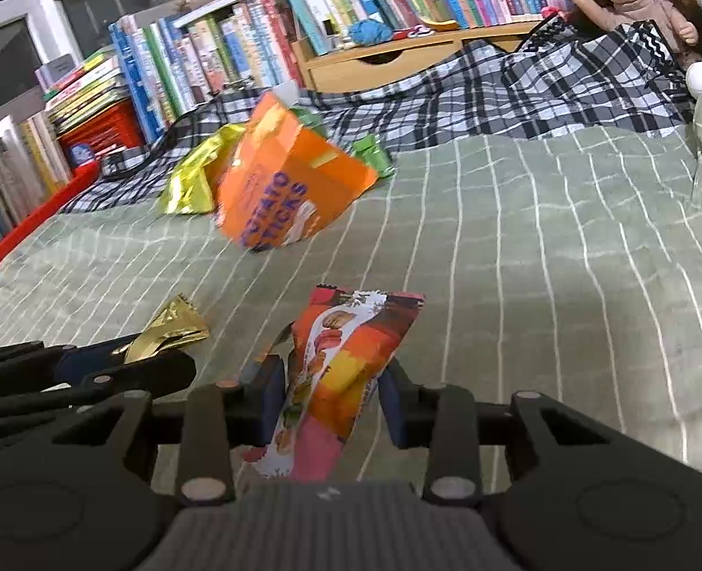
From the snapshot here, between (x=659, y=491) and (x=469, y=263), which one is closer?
(x=659, y=491)

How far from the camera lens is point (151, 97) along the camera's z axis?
70.4 centimetres

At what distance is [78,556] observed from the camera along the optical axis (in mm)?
37

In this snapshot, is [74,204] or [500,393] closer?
[500,393]

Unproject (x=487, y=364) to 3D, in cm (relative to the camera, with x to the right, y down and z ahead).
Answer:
(7.1, 4.1, 21.2)

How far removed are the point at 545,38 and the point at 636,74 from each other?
0.515ft

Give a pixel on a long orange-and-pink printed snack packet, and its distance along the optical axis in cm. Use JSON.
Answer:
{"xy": [344, 364], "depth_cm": 13.2}

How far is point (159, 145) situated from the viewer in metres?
0.716

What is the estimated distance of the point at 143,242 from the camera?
0.435 m

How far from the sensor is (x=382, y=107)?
0.581 m

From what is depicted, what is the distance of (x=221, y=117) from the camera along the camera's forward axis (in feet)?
2.268

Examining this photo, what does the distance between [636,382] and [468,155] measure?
0.268 m

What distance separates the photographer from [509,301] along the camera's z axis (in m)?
0.240

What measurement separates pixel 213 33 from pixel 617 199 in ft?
2.282

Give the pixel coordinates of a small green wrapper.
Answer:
(373, 156)

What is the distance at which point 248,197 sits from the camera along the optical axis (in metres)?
0.337

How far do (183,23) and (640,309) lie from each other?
2.602ft

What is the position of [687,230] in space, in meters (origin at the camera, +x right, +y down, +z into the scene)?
(0.236, -0.034, 0.228)

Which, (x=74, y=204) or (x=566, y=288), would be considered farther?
(x=74, y=204)
